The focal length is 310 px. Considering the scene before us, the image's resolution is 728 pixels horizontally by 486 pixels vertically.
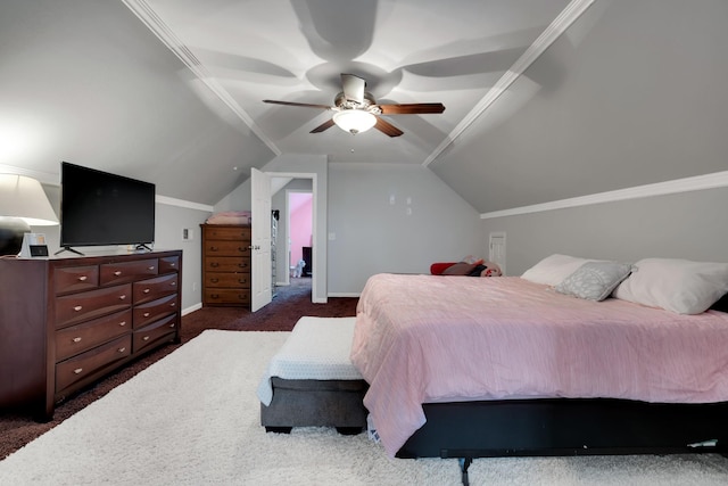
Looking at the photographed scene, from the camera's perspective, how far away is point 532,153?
3.04 m

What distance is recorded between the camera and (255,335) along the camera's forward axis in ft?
10.7

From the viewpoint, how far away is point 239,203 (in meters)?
5.00

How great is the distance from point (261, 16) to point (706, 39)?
2.30m

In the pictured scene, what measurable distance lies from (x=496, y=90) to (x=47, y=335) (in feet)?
11.7

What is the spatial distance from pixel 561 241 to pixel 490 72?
81.7 inches

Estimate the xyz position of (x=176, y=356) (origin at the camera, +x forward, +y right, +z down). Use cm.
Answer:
(267, -163, 99)

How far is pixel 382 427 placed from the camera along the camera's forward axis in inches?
50.1

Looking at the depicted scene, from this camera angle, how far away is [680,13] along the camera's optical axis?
1426mm

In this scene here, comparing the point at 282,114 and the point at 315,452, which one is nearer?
the point at 315,452

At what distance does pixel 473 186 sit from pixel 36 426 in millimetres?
4925

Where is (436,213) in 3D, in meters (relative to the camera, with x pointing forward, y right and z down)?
(5.40, 1.27, -0.52)

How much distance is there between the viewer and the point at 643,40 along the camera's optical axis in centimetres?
161

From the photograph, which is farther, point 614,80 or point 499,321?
point 614,80

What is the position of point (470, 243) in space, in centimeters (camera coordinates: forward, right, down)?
(539, 187, 0)

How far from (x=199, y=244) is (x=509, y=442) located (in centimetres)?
448

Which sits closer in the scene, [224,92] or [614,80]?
[614,80]

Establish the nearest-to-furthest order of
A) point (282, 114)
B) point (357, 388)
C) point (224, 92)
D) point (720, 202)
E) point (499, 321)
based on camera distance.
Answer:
point (499, 321)
point (357, 388)
point (720, 202)
point (224, 92)
point (282, 114)

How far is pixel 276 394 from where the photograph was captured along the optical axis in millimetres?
1654

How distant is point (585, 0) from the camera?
63.2 inches

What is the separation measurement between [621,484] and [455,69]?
8.66 ft

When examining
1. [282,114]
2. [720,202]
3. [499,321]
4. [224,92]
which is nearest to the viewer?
[499,321]

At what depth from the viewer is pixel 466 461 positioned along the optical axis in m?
1.37
